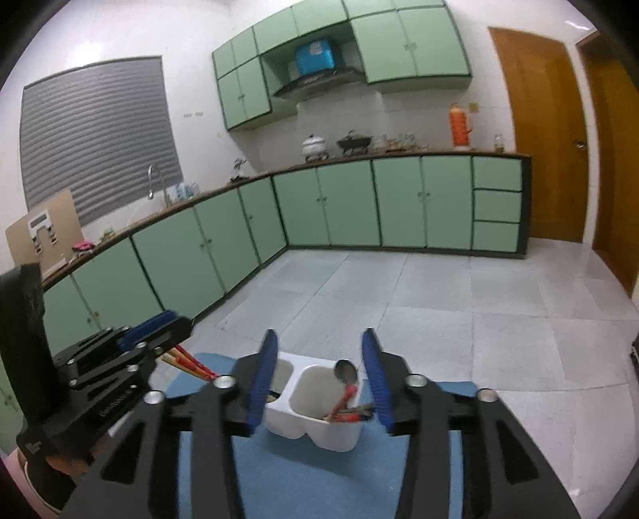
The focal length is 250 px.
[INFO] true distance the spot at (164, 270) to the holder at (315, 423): 1.45m.
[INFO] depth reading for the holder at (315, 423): 0.21m.
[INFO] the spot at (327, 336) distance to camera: 1.22m.
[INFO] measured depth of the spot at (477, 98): 1.35m.
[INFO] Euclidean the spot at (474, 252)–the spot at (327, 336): 1.28m.
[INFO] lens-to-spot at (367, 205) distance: 1.84m.
